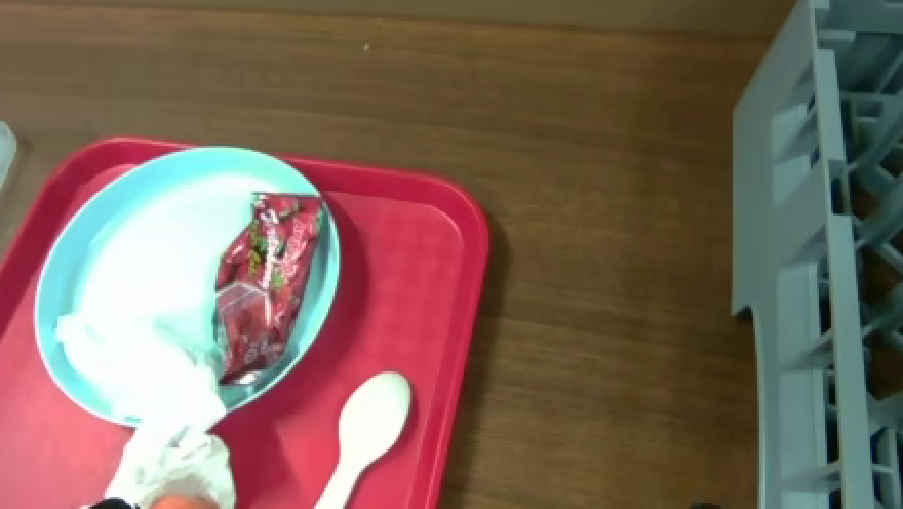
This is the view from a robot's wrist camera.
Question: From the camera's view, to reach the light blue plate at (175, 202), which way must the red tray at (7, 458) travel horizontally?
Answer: Right

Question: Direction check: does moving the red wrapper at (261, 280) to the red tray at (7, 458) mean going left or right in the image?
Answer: Left

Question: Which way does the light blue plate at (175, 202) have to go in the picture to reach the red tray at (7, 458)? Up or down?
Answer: Down

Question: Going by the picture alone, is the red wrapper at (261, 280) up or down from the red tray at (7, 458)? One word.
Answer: Up

